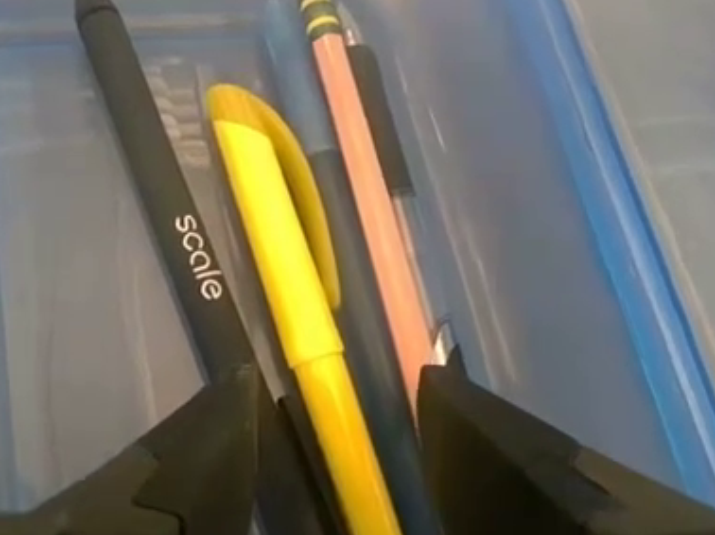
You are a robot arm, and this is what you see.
Prompt: If this photo were printed on clear film and viewed from the back, would the yellow pen seen at 271,176 be on the left or right of the pinkish pencil seen at 381,227?
Response: Right.

Prompt: If the yellow pen seen at 271,176 and the pinkish pencil seen at 381,227 swapped places, which way would the yellow pen seen at 271,176 have to move across the image, left or right?
Response: Right.

